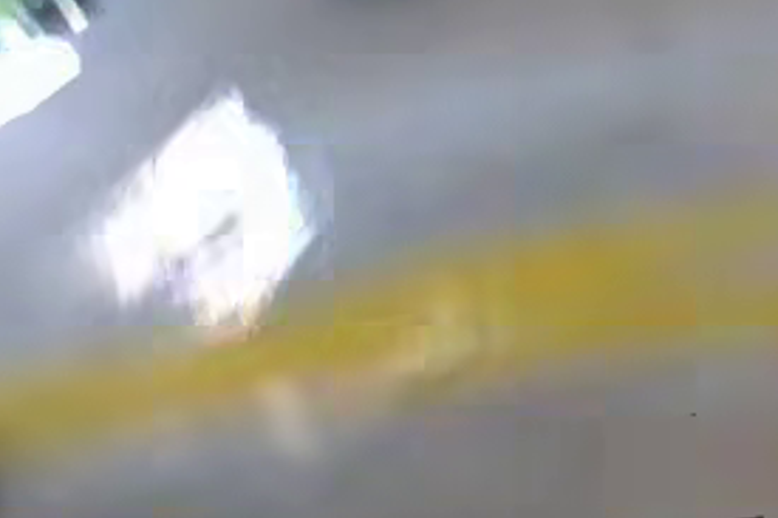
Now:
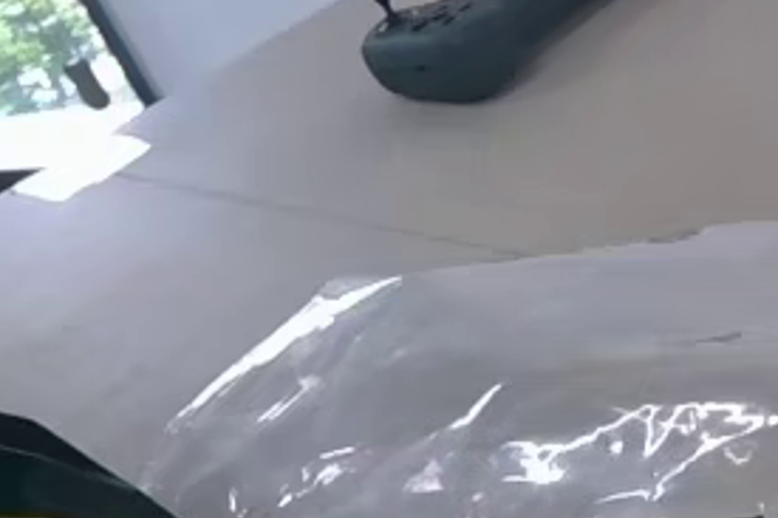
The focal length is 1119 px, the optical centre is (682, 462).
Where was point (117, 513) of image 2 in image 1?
moved
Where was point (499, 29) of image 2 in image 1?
out of view
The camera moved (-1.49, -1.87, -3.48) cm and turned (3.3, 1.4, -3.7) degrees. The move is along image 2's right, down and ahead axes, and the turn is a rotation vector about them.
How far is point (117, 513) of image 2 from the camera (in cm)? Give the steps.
Match in image 1: it moved, so can't triangulate
Estimated depth ~ 18.9 cm
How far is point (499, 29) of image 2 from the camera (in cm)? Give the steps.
Match in image 1: out of view, so can't triangulate
Estimated depth ~ 49.1 cm
